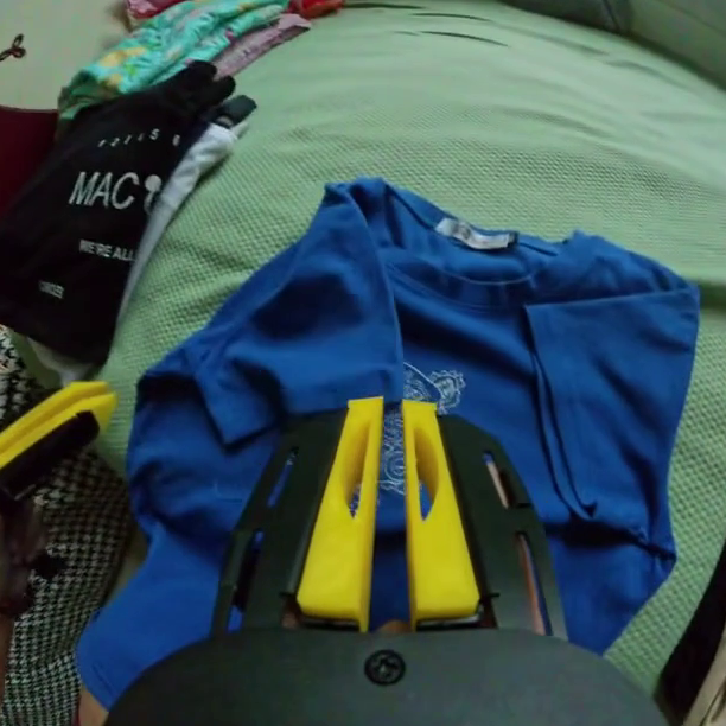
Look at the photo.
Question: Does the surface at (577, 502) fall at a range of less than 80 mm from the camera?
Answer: No

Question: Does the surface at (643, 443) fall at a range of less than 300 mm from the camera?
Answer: Yes

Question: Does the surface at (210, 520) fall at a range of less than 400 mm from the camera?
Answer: Yes

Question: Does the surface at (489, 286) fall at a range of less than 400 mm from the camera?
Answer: Yes

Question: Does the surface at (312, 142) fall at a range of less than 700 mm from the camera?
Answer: Yes

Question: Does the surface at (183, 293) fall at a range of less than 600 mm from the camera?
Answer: Yes

